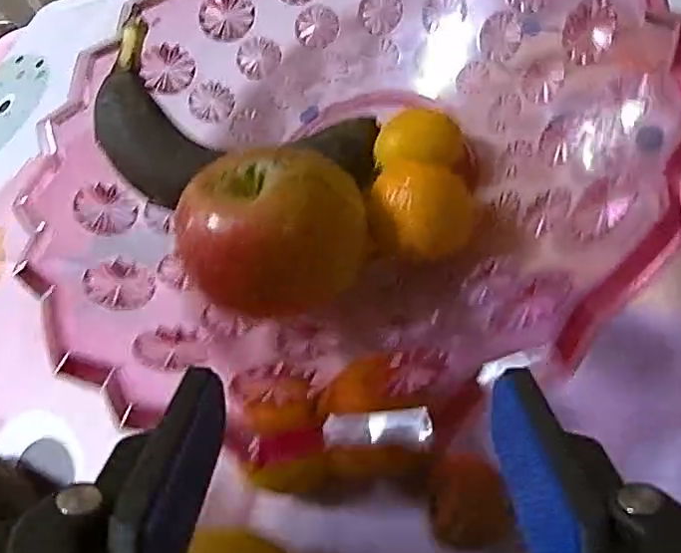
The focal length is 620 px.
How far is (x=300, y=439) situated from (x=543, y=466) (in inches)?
3.08

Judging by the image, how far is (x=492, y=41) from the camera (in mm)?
263

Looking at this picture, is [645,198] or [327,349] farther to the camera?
[327,349]

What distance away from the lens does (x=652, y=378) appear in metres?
0.197

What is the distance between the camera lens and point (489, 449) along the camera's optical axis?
0.204m

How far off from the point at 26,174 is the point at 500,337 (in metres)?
0.329

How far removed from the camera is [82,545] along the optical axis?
0.074 m

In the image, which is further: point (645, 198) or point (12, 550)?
point (645, 198)

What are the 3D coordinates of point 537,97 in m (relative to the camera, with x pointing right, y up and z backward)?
(0.084, 0.076, -0.243)

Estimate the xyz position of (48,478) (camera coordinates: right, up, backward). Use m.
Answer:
(-0.137, -0.097, -0.253)

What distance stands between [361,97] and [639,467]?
213 mm

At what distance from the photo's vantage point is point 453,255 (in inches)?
9.04

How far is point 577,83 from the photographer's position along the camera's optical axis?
225 millimetres

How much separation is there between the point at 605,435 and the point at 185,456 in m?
0.154

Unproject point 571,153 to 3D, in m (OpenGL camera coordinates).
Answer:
(0.088, 0.046, -0.217)

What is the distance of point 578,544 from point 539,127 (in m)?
0.198

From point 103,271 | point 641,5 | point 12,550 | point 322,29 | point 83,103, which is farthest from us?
point 322,29

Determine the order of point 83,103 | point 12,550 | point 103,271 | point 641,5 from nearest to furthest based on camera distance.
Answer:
point 12,550 → point 641,5 → point 103,271 → point 83,103

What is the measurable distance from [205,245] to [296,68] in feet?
0.476

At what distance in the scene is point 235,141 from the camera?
0.298 metres

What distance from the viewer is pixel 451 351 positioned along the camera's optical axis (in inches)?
7.03

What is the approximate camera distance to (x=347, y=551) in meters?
0.203

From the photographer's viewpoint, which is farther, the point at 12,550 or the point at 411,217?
the point at 411,217
